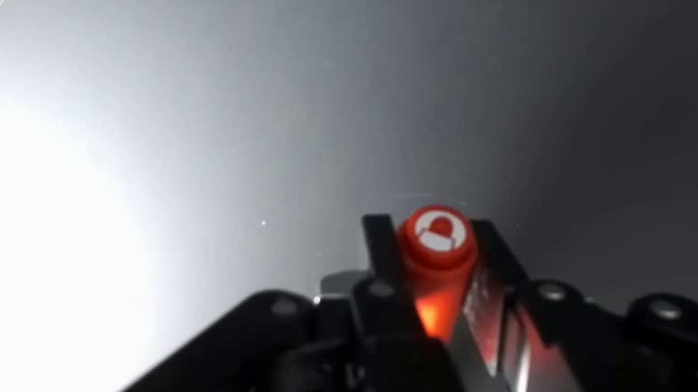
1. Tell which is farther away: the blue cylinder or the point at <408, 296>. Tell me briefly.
I can't find the blue cylinder in this picture.
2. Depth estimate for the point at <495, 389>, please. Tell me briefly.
Approximately 0.254 m.
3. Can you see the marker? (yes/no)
yes
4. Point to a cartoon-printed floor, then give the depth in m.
This image doesn't seem to have a cartoon-printed floor in it.
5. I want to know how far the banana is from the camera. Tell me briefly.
The camera can't see the banana from here.
